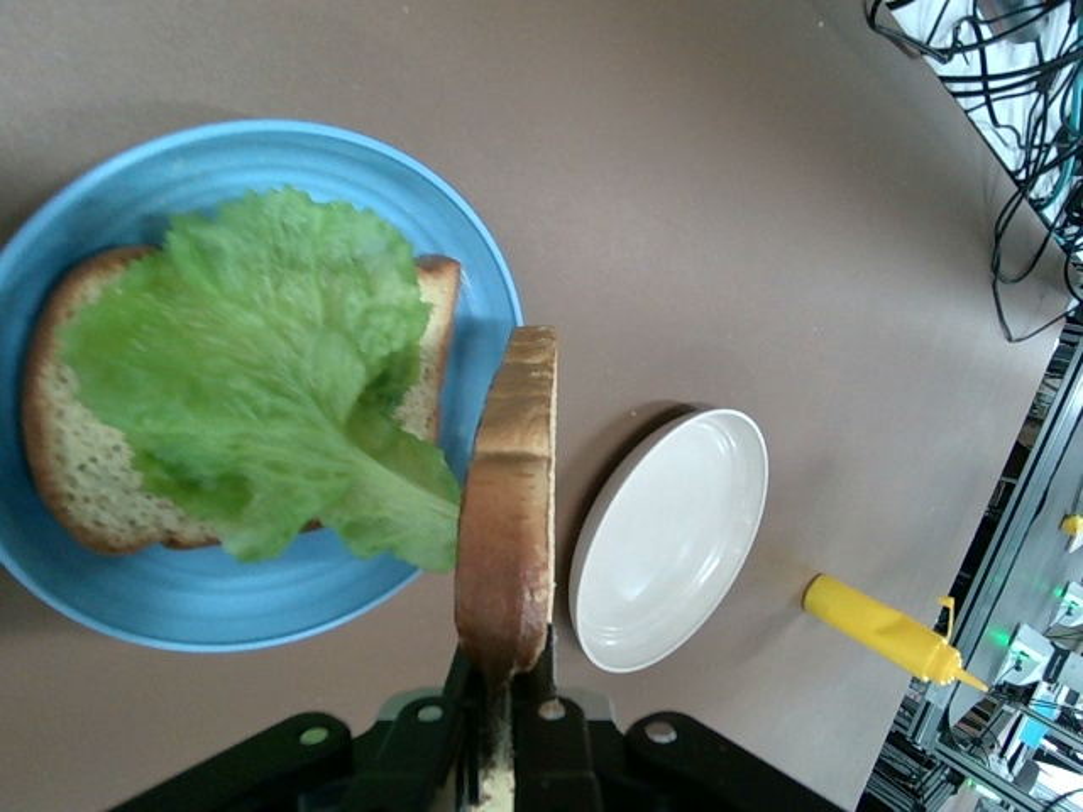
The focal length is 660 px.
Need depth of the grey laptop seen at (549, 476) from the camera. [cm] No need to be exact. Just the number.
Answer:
not in this picture
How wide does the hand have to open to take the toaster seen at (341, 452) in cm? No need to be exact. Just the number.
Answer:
no toaster in view
